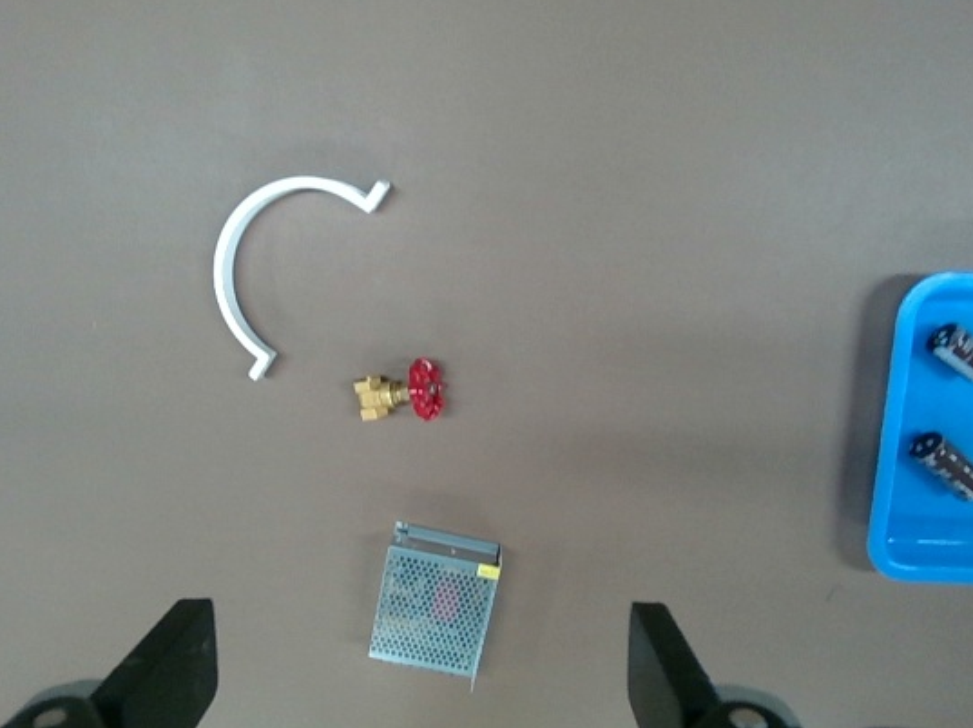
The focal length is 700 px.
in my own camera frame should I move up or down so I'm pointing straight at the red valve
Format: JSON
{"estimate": "up"}
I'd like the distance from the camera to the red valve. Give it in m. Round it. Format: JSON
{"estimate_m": 0.58}
